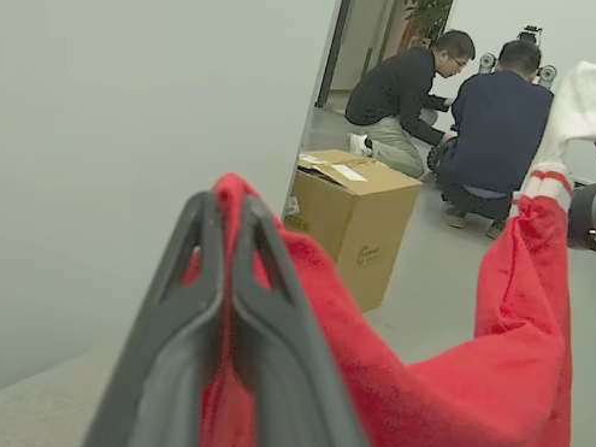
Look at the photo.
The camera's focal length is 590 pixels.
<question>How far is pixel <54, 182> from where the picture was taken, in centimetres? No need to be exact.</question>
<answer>approximately 85 centimetres</answer>
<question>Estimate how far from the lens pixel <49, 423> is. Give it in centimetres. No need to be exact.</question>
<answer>approximately 55 centimetres</answer>
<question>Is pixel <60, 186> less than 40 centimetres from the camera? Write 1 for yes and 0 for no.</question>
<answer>0</answer>
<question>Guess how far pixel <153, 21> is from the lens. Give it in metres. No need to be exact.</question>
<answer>approximately 0.87 metres</answer>
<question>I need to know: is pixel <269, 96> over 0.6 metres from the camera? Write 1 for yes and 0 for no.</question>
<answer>1</answer>
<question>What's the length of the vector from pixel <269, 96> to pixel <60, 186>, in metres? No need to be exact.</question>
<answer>approximately 0.50 metres</answer>
